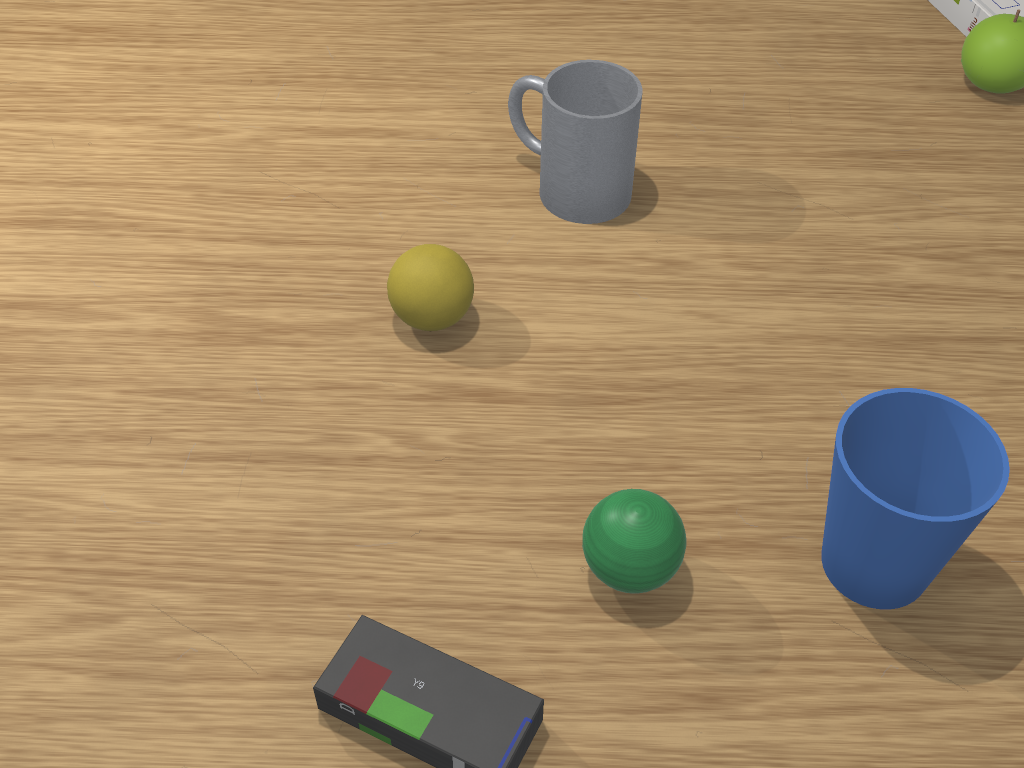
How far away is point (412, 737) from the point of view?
1.956ft

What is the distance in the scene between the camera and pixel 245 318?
2.677 ft

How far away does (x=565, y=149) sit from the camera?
837 millimetres

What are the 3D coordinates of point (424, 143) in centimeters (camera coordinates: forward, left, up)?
(94.1, 6.8, 18.6)

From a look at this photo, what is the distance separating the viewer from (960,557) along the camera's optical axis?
69.5 cm

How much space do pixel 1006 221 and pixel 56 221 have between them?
688 millimetres

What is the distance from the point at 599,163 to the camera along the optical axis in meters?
0.840

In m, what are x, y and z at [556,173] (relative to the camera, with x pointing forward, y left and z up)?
(0.858, -0.031, 0.148)

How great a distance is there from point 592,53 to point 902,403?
0.494 m

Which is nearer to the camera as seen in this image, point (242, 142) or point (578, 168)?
point (578, 168)

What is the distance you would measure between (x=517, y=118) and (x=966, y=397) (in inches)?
14.56

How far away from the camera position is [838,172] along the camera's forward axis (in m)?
0.922

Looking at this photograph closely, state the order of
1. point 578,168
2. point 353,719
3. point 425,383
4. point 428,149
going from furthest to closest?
point 428,149
point 578,168
point 425,383
point 353,719

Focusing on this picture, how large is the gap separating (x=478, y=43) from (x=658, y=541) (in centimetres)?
54.9

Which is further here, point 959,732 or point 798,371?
point 798,371

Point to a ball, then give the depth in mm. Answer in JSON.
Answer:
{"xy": [634, 541], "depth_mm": 639}

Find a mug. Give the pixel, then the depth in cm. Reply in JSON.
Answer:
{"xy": [583, 144], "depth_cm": 82.8}

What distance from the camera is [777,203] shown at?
898 mm

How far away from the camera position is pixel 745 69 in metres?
1.009
